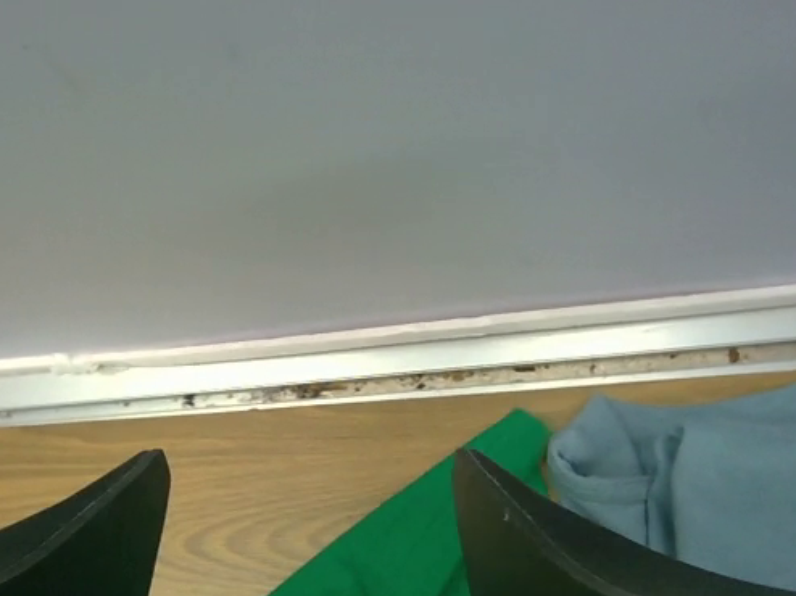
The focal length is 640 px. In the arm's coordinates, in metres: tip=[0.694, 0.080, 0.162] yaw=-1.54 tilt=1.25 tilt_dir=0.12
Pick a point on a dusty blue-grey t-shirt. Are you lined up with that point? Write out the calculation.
Dusty blue-grey t-shirt: pixel (727, 487)
Spot straight below the gripper: (402, 534)
Gap right in the image ≈ 0.116 m
Gap up in the image ≈ 0.006 m
Image right, in the arm's axes = (cos(yaw), sin(yaw)) = (cos(-1.54), sin(-1.54)) = (0.031, -1.000)
Image up, in the arm's axes = (-sin(yaw), cos(yaw)) = (1.000, 0.031)
Move = gap right × image right + gap up × image up = 0.116 × (0.031, -1.000) + 0.006 × (1.000, 0.031) = (0.010, -0.116) m
Goal = tip + move = (0.694, 0.080) + (0.010, -0.116) = (0.704, -0.036) m
Length of the move = √(0.010² + (-0.116)²) = 0.116 m
Lined up (within 0.02 m)? 0.116 ≥ 0.02, so no
